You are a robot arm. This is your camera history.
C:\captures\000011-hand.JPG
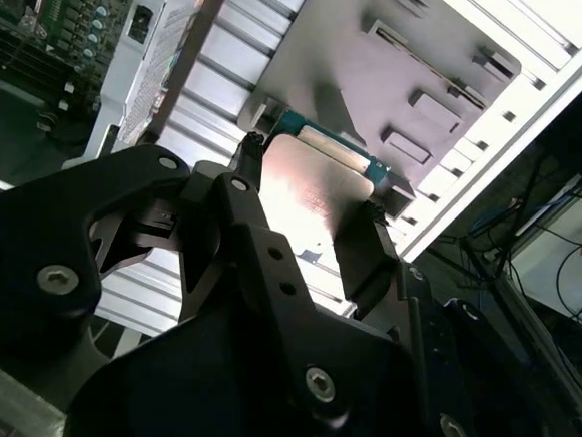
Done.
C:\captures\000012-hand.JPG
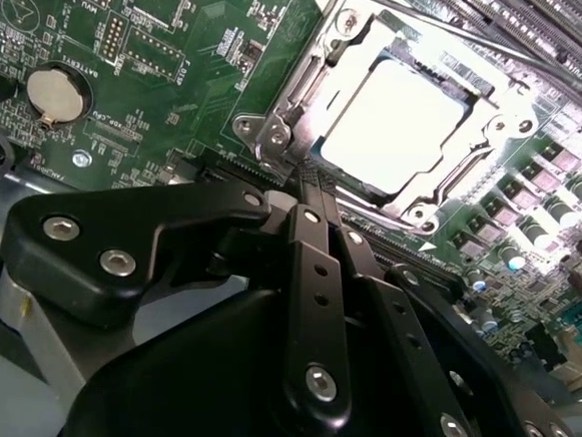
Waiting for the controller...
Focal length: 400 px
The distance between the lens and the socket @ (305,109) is 145 millimetres.
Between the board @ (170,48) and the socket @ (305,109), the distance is 52 millimetres.
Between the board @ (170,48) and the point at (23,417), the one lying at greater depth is the point at (23,417).
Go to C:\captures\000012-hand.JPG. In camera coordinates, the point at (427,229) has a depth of 184 millimetres.
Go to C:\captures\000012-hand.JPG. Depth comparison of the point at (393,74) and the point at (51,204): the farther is the point at (393,74).
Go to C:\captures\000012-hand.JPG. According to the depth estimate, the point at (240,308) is 80 millimetres from the camera.
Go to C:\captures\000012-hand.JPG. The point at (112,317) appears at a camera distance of 69 millimetres.
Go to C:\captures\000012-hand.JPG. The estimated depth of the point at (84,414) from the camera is 51 millimetres.
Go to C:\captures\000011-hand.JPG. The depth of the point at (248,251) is 84 millimetres.
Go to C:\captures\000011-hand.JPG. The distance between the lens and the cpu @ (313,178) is 142 millimetres.
